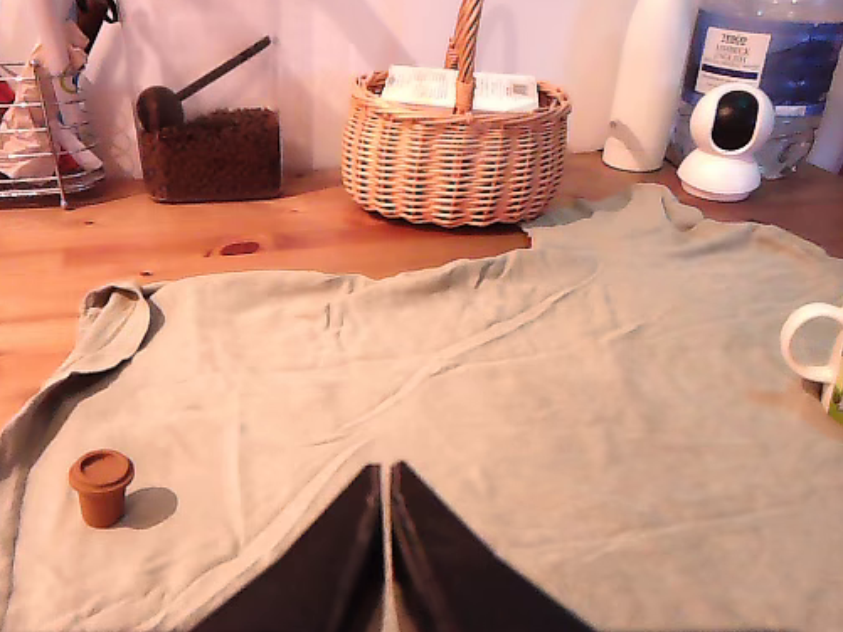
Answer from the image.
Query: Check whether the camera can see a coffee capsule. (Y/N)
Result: Y
